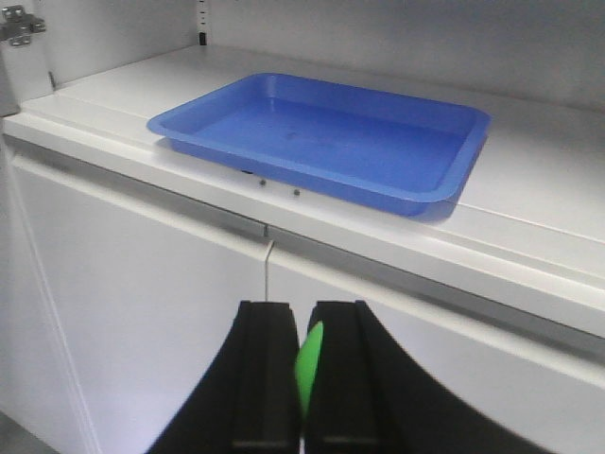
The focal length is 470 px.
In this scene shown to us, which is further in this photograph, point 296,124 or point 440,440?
point 296,124

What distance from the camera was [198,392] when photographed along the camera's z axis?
81 mm

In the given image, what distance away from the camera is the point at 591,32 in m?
0.627

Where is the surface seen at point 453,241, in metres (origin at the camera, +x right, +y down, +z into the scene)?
(0.129, 0.027, 0.393)

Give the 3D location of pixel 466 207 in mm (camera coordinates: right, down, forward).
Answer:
(156, -2, 437)

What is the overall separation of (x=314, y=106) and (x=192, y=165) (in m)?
0.219

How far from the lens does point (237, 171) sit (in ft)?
1.620

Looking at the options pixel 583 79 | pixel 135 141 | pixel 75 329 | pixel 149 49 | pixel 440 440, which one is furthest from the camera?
pixel 149 49

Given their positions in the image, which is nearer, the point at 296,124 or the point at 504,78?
the point at 296,124

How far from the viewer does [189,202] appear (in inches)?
20.17

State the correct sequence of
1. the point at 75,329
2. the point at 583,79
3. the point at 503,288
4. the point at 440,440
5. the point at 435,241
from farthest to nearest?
1. the point at 75,329
2. the point at 583,79
3. the point at 435,241
4. the point at 503,288
5. the point at 440,440

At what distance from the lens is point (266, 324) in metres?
0.108

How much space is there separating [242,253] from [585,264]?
0.315 m

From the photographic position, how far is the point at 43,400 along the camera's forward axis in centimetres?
98.6

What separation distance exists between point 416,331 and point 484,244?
99 millimetres

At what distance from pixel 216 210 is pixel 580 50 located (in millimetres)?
546

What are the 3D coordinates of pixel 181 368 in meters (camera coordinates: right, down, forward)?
(-0.169, 0.223, 0.656)

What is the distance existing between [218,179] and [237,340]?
398mm

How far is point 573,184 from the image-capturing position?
479 mm

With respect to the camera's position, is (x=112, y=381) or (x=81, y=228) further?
(x=112, y=381)

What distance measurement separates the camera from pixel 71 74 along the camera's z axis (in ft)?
2.368

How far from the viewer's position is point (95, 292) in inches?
26.78

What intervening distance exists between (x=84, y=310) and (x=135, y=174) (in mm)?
313
